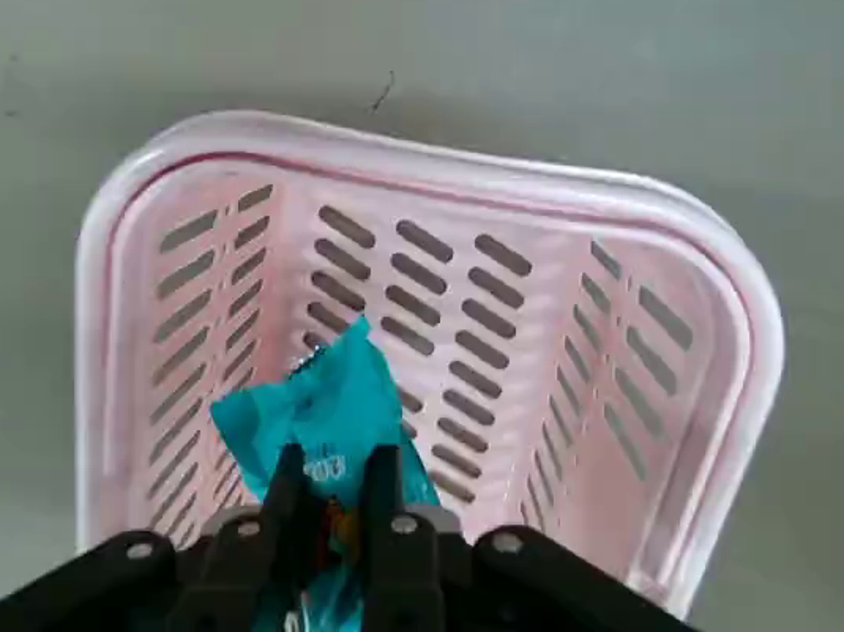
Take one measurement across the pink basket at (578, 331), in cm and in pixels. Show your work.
Real span ≈ 19.8 cm
Opposite edges: (78, 320), (771, 398)
Span in pixels = √((771 - 78)² + (398 - 320)²) = 697 px
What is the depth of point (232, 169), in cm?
16.6
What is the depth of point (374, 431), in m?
0.152
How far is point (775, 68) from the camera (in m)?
0.279
